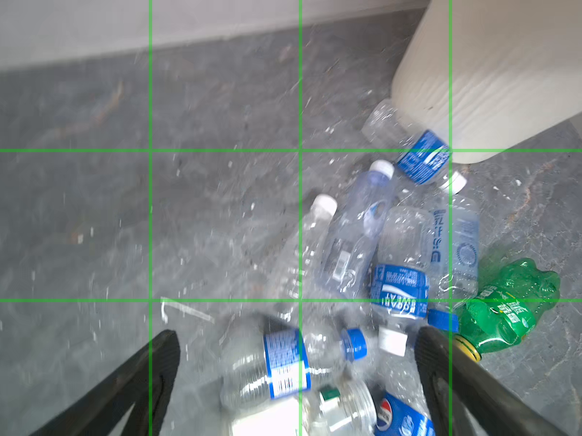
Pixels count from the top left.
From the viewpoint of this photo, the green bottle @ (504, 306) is 28.6 cm away.
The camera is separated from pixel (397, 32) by 46.0 cm.
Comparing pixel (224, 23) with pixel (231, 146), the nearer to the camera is pixel (231, 146).
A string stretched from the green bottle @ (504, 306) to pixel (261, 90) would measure 43.6 cm.
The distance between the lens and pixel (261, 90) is 39.5 cm.
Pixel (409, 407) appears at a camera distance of 25.8 cm.
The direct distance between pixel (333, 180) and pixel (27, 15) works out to 47.9 cm.
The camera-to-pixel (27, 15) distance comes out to 33.7 cm.
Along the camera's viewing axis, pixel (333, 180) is 36.8 cm out.
